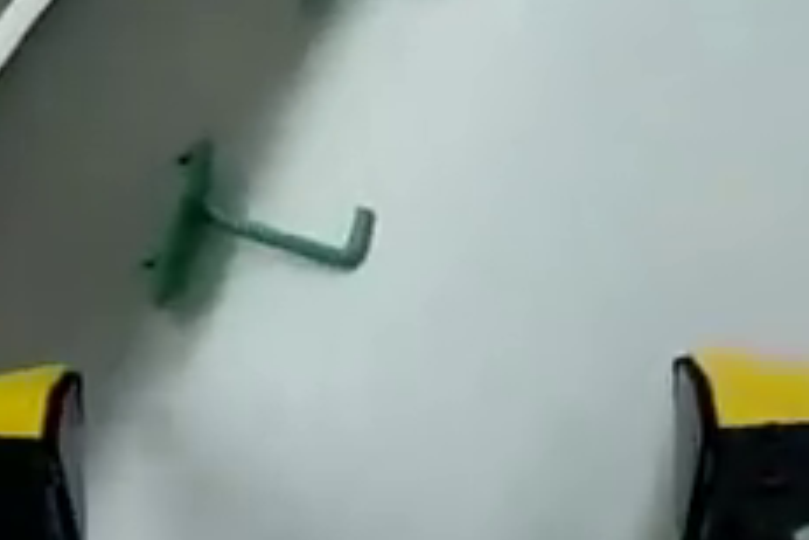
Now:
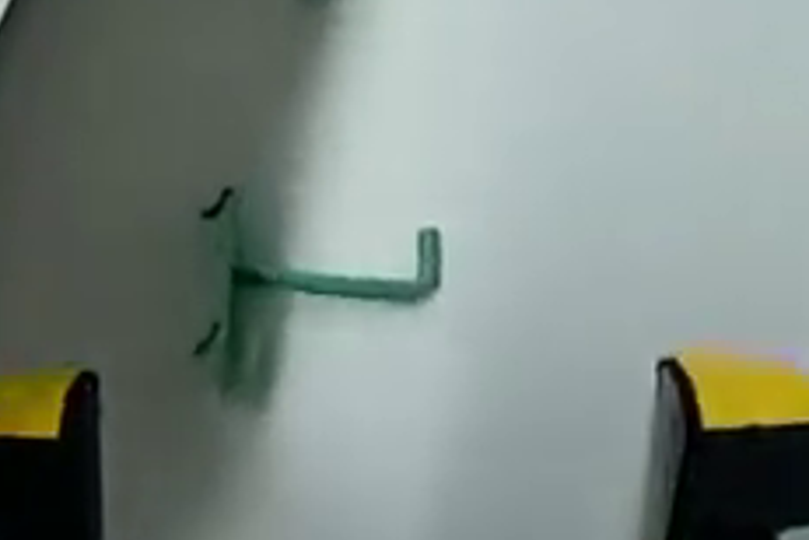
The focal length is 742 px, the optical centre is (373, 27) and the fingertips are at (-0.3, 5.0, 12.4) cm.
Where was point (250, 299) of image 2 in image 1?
[199, 235]
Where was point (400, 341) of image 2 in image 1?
[324, 296]
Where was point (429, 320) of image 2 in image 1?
[357, 285]
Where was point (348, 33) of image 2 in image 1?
[337, 45]
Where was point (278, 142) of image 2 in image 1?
[256, 118]
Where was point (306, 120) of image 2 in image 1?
[284, 106]
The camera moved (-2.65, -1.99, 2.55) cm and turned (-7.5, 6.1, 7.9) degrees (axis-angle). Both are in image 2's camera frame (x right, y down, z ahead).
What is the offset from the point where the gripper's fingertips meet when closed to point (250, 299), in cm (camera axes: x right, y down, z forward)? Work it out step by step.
Match in image 1: (199, 235)
Lens distortion: significant, but it mostly cancels in the depth
Corrected for the turn = (199, 235) rotated by (7.5, -6.1, -7.9) degrees = (144, 165)
Parallax in y = 165 - 299 = -134 px
Pixels from centre = 165 - 27 = 138 px
Depth = (focal length × move down - pixels from centre × move ahead) / parallax = (742 × (-1.99) - 138 × 2.55) / (-134) = (-1476.58 - 351.9) / (-134) = -1828.48 / (-134) = 13.6 cm
Right of the camera ≈ -2.4 cm
Down from the camera ≈ 5.3 cm
From the fingertips = (right, down, depth) - fingertips = (-2.4, 5.3, 13.6) - (-0.3, 5.0, 12.4) = (-2.1, 0.3, 1.2) cm
Between the fingers? maybe
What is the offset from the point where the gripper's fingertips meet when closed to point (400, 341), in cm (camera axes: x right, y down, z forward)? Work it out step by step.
Match in image 1: (324, 296)
Lens distortion: significant, but it mostly cancels in the depth
Corrected for the turn = (324, 296) rotated by (7.5, -6.1, -7.9) degrees = (277, 202)
Parallax in y = 202 - 341 = -139 px
Pixels from centre = 202 - 27 = 175 px
Depth = (focal length × move down - pixels from centre × move ahead) / parallax = (742 × (-1.99) - 175 × 2.55) / (-139) = (-1476.58 - 446.25) / (-139) = -1922.83 / (-139) = 13.8 cm
Right of the camera ≈ 0.6 cm
Down from the camera ≈ 6.3 cm
From the fingertips = (right, down, depth) - fingertips = (0.6, 6.3, 13.8) - (-0.3, 5.0, 12.4) = (0.9, 1.3, 1.4) cm
Between the fingers? maybe
